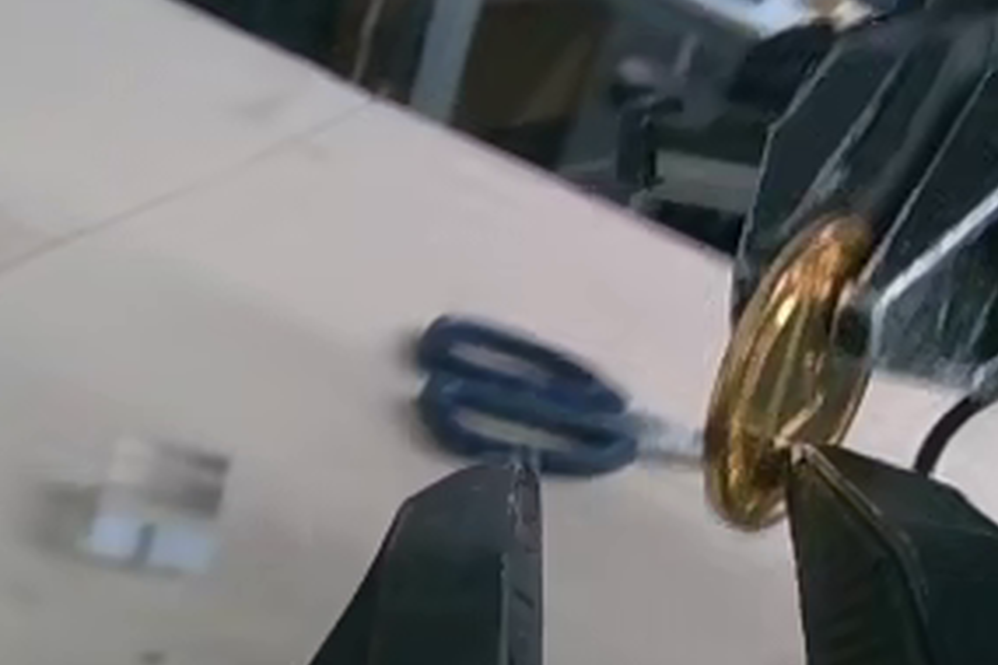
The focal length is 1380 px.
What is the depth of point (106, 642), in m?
0.309
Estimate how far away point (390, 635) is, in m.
0.073
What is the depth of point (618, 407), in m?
0.480
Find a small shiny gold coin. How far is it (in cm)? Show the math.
Location: (789, 393)
Edges: (735, 522), (854, 223)
Size in the image = √((854 − 735)² + (522 − 223)²) = 322 px
Physical size ≈ 2.5 cm
Distance = focal length × physical size ÷ size in the image = 1380 × 2.5 ÷ 322 = 10.7 cm
